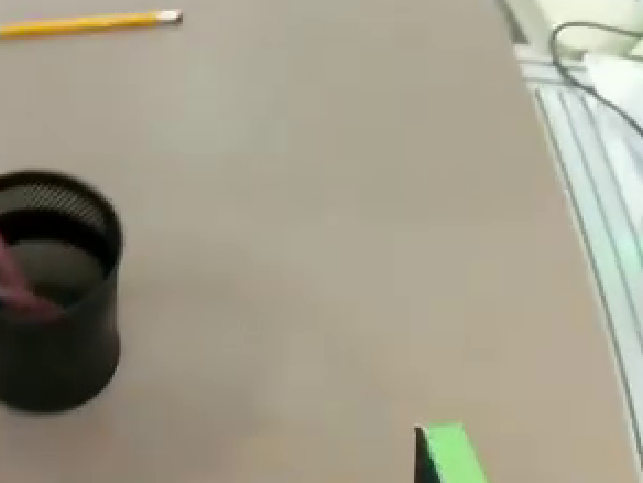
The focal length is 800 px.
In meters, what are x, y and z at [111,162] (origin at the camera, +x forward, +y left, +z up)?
(0.494, 0.133, 0.051)

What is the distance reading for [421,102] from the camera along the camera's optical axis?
0.59 m

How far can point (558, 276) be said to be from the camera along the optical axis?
1.711ft

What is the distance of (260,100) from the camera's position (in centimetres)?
55.6

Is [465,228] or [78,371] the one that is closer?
[78,371]

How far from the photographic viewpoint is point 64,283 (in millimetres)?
381

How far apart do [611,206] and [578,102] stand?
0.472ft

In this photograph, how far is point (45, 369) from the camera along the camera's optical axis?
1.152 ft

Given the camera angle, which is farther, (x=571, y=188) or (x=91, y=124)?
(x=571, y=188)

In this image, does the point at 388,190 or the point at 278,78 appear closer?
the point at 388,190

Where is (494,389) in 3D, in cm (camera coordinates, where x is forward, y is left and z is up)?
(46.0, -10.3, -8.6)

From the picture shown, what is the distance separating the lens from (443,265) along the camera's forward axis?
0.51 metres

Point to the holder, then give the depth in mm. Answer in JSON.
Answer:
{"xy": [34, 303], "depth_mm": 342}

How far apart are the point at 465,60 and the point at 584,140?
0.25m

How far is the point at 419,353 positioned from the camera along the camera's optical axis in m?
0.46

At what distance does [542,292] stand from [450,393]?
106mm

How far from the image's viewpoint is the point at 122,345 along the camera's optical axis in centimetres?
42.3

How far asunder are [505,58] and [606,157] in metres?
0.23
